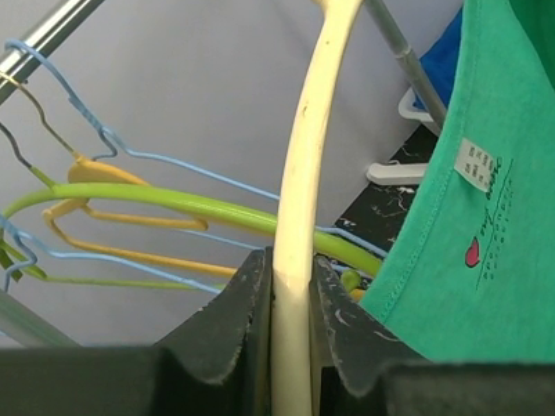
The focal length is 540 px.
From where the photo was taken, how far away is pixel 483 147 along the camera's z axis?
213mm

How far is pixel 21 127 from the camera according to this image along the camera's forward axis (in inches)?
24.85

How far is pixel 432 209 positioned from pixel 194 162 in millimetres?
598

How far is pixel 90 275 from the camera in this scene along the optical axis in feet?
2.378

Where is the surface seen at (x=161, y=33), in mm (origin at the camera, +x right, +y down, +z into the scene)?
(-147, -221, 685)

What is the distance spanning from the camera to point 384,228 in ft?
2.797

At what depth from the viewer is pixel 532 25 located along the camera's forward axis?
0.782 ft

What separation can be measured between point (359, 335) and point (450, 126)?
13.6 centimetres

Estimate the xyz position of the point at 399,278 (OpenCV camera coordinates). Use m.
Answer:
(0.041, 0.023, 0.178)

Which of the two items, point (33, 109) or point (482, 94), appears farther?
point (33, 109)

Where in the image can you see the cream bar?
(306, 137)

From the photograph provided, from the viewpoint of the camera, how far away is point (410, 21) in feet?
2.960

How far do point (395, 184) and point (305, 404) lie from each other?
82.1 centimetres

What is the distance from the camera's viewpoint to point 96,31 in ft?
2.110

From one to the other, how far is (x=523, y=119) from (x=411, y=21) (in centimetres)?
74.1

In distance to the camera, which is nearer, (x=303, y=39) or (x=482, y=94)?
(x=482, y=94)

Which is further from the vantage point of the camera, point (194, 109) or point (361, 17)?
point (361, 17)

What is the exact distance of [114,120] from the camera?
685 millimetres
